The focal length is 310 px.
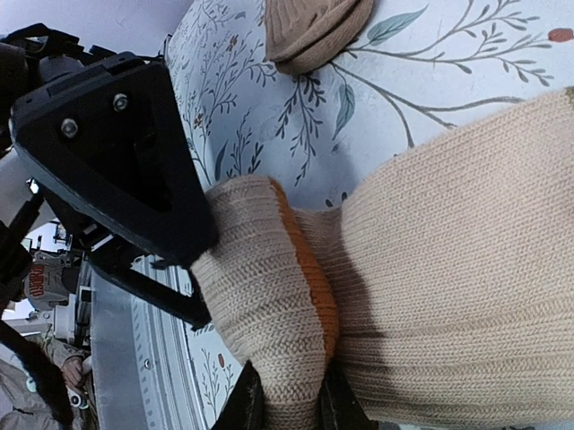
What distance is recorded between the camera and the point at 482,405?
5.5 centimetres

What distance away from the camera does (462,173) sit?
7.3 centimetres

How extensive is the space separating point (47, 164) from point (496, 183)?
125 millimetres

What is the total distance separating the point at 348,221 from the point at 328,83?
0.072 m

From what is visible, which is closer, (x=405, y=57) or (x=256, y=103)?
(x=405, y=57)

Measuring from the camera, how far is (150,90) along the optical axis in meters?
0.094

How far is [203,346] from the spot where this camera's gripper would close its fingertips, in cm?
10.0

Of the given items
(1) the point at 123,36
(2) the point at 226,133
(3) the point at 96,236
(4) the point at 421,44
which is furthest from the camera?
(1) the point at 123,36

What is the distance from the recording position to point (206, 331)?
17.2cm

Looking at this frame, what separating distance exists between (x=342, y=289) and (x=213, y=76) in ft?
0.764

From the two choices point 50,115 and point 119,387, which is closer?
point 50,115

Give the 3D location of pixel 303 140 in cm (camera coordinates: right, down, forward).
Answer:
(0.7, -3.4, 14.1)

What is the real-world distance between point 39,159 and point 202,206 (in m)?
0.055

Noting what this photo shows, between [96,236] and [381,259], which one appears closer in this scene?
[381,259]

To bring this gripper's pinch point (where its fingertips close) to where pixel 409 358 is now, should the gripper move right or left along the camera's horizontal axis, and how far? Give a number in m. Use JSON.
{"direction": "right", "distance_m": 0.032}

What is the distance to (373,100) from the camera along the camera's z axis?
0.373ft

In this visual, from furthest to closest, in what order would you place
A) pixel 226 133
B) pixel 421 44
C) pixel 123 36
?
1. pixel 123 36
2. pixel 226 133
3. pixel 421 44

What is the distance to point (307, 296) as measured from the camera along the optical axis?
0.082 meters

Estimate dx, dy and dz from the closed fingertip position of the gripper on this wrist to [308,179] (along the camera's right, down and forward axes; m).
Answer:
(0.007, -0.067, 0.040)

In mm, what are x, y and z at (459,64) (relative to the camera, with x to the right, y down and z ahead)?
(60, -52, 87)

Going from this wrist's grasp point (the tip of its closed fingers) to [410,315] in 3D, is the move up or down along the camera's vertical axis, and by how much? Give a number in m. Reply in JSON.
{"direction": "up", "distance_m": 0.024}

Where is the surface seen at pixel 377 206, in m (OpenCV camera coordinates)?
(0.028, -0.002, 0.092)

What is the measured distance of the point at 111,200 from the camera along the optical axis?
0.077 metres

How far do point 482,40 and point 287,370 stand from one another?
0.122 m

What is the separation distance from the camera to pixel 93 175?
0.254 ft

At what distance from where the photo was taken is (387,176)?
91mm

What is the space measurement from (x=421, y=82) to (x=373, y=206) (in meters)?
0.051
